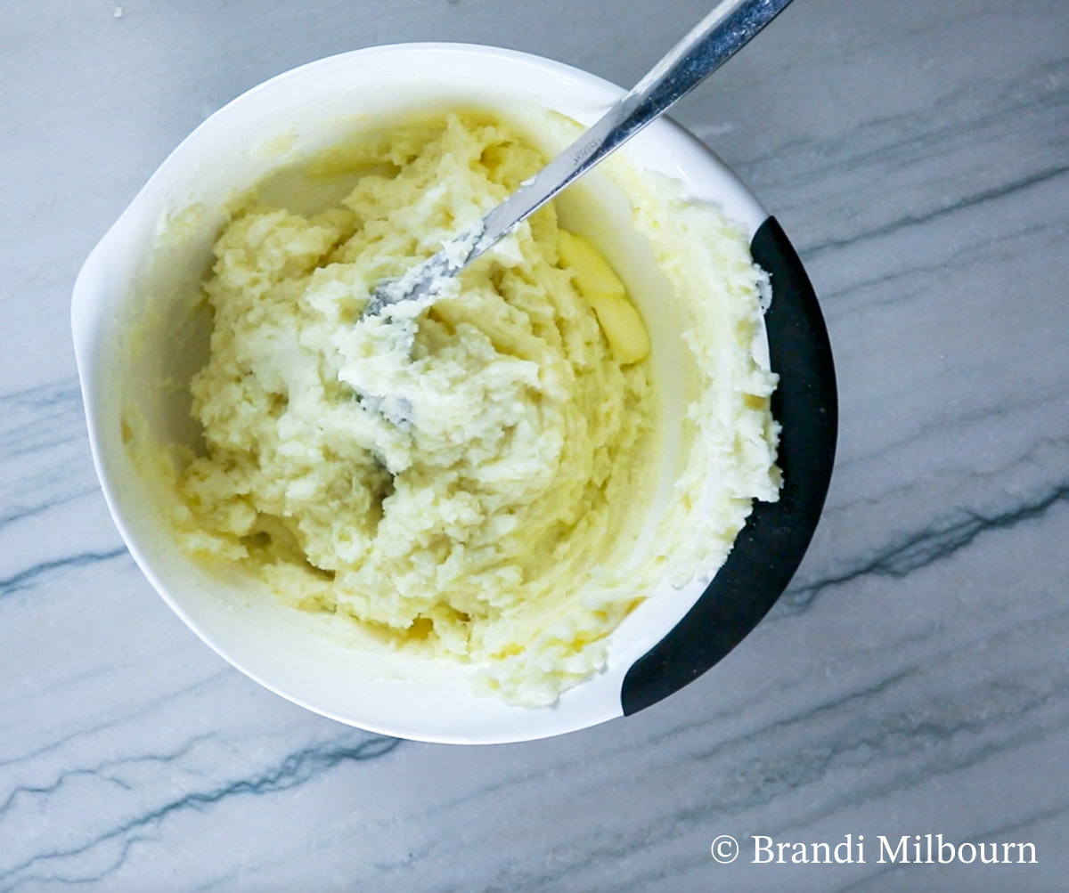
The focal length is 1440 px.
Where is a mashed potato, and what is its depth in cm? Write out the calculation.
Location: (469, 413)
Edges: (196, 375), (773, 465)
Size in pixels = √((773 − 196)² + (465 − 375)²) = 584 px
Actual size ≈ 20.5 cm
Depth = focal length × actual size ÷ size in pixels = 1440 × 20.5 ÷ 584 = 50.5 cm
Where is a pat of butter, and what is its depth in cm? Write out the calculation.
Location: (605, 298)
Edges: (565, 230), (641, 359)
Size in pixels = √((641 − 565)² + (359 − 230)²) = 150 px
Actual size ≈ 5.6 cm
Depth = focal length × actual size ÷ size in pixels = 1440 × 5.6 ÷ 150 = 53.8 cm
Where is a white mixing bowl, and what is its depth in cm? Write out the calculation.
Location: (153, 353)
Edges: (314, 706), (378, 49)
Size in pixels = √((378 − 314)² + (706 − 49)²) = 660 px
Actual size ≈ 22.2 cm
Depth = focal length × actual size ÷ size in pixels = 1440 × 22.2 ÷ 660 = 48.4 cm
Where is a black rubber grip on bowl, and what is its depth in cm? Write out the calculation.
Location: (770, 520)
Edges: (667, 695), (808, 277)
Size in pixels = √((808 − 667)² + (695 − 277)²) = 441 px
Actual size ≈ 14.5 cm
Depth = focal length × actual size ÷ size in pixels = 1440 × 14.5 ÷ 441 = 47.3 cm
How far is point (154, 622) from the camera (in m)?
0.560
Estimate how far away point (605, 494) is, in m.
0.541
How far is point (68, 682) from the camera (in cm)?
56.2
